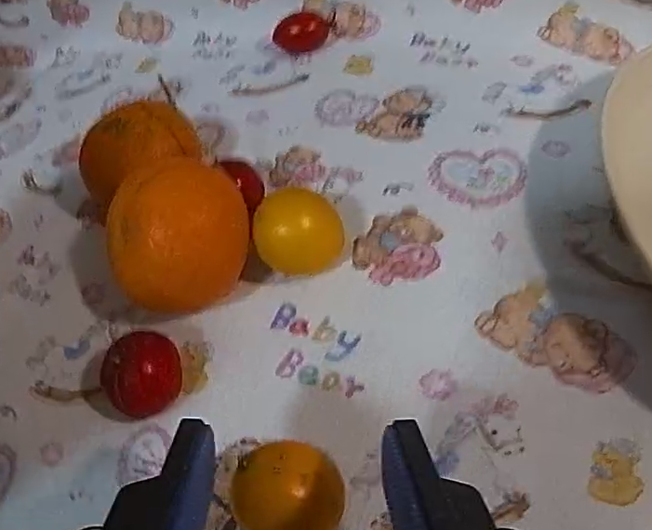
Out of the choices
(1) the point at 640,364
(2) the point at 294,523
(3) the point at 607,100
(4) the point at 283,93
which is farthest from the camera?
(4) the point at 283,93

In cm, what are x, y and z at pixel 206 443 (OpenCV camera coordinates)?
(-2.3, 3.5, 10.7)

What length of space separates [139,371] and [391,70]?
18.0 centimetres

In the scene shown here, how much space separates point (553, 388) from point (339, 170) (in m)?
0.117

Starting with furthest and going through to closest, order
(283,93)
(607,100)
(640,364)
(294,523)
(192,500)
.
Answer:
1. (283,93)
2. (607,100)
3. (640,364)
4. (294,523)
5. (192,500)

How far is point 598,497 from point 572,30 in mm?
216

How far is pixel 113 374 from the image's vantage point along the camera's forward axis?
161mm

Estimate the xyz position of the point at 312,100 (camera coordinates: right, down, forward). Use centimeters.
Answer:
(-0.6, -7.5, 25.5)

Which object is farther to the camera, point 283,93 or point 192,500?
point 283,93

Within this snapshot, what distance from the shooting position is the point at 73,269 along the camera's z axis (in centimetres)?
22.0

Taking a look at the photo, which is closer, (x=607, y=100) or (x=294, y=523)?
(x=294, y=523)

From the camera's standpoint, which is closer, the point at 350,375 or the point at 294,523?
the point at 294,523

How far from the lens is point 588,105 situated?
0.219 metres

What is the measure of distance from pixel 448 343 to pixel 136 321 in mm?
108

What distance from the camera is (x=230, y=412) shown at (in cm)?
16.6

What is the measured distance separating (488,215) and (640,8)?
0.145m

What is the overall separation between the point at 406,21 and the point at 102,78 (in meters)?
0.184

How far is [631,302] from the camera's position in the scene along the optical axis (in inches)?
6.32

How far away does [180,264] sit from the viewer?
166 millimetres

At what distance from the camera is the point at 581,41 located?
24.4cm

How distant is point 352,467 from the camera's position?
0.149 metres

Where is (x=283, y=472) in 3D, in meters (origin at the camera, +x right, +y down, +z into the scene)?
(-0.010, 0.048, 0.127)

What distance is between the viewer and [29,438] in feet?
0.569
